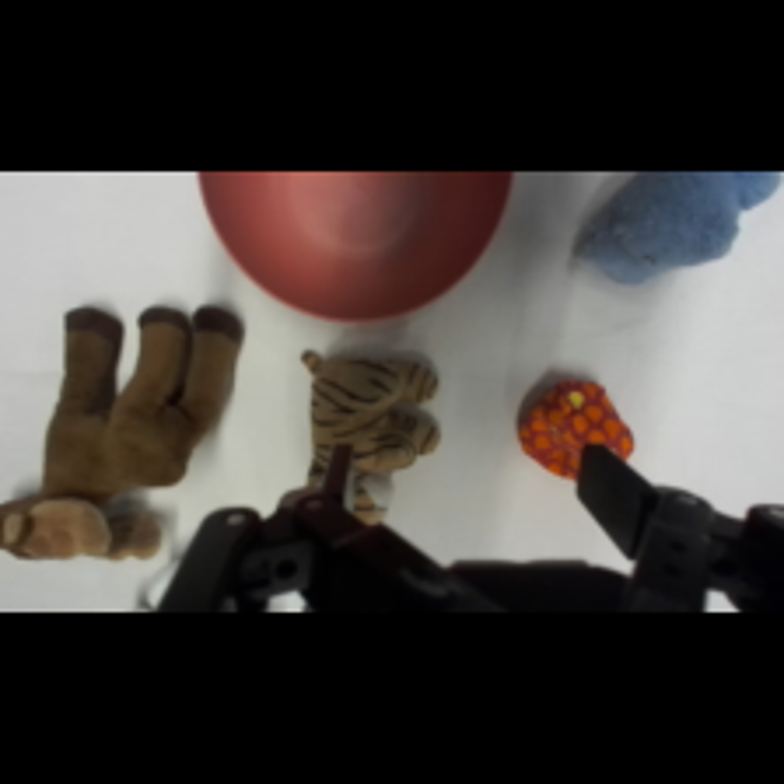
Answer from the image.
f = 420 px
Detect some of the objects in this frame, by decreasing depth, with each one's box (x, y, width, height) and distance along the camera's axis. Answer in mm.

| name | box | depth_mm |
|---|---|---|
| red bowl | [200, 172, 311, 150] | 300 |
| orange patterned beanbag | [522, 382, 112, 98] | 287 |
| brown plush toy | [0, 308, 242, 252] | 276 |
| striped tiger plush toy | [304, 354, 137, 171] | 257 |
| blue plush toy | [578, 172, 202, 112] | 236 |

